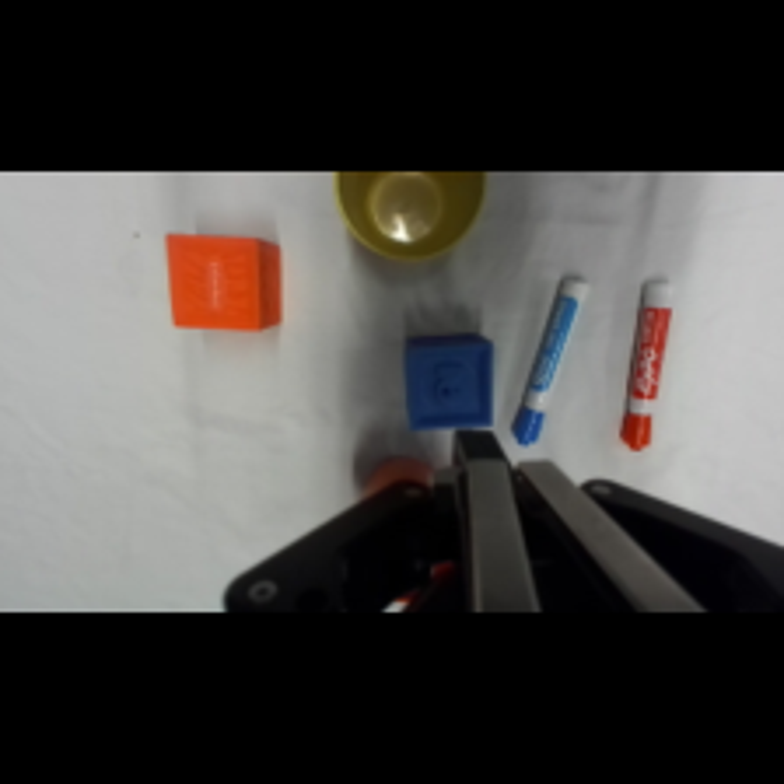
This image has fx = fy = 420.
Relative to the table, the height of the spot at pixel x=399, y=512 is 23.1 cm.
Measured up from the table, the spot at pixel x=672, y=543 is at 24.2 cm.
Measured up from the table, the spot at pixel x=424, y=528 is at 22.7 cm.
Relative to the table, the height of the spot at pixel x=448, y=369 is 4.9 cm.
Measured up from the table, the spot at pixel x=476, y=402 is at 5.0 cm.
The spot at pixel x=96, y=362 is 0.0 cm above the table.
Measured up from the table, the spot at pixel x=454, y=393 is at 4.9 cm.
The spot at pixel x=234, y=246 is 5.0 cm above the table.
